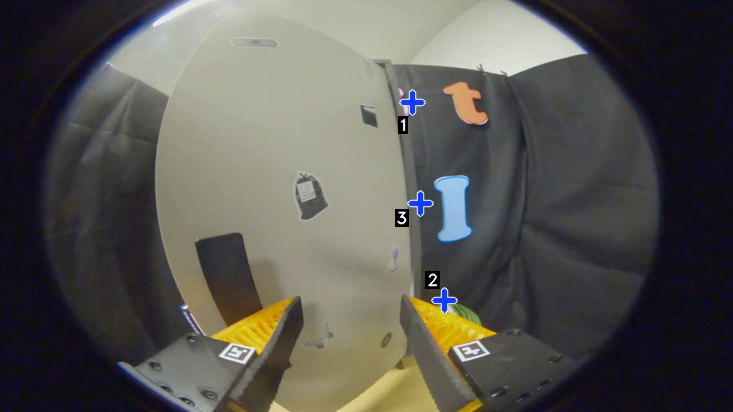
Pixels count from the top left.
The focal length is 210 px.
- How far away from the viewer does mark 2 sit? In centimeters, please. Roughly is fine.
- 95 centimetres.
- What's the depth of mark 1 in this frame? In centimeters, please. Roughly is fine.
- 87 centimetres.
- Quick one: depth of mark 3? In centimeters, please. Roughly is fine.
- 90 centimetres.
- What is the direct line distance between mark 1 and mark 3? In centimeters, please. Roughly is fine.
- 55 centimetres.
